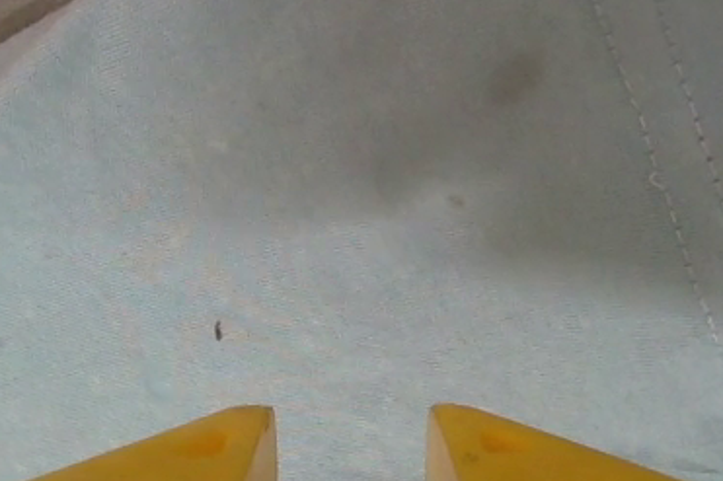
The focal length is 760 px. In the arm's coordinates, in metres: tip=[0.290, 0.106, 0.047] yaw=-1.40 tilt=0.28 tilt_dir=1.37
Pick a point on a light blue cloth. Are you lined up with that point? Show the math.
Light blue cloth: pixel (464, 119)
Going straight down, the gripper lands at: (403, 303)
Offset right in the image ≈ 0.009 m
Offset up in the image ≈ 0.032 m
Image right, in the arm's axes = (cos(yaw), sin(yaw)) = (cos(-1.40), sin(-1.40)) = (0.170, -0.985)
Image up, in the arm's axes = (-sin(yaw), cos(yaw)) = (0.985, 0.170)
Move = offset right × image right + offset up × image up = 0.009 × (0.170, -0.985) + 0.032 × (0.985, 0.170) = (0.033, -0.003) m
Target = tip + move = (0.290, 0.106) + (0.033, -0.003) = (0.323, 0.103) m
Distance to move = √(0.033² + (-0.003)²) = 0.033 m
Lined up (within 0.02 m)? 0.033 ≥ 0.02, so no
